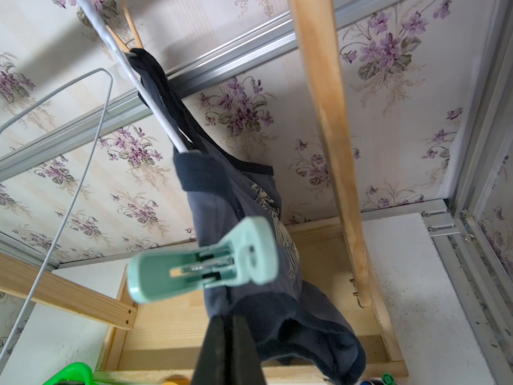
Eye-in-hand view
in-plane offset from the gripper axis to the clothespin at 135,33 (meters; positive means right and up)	[-0.12, 0.11]
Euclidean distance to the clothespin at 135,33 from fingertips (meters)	0.35
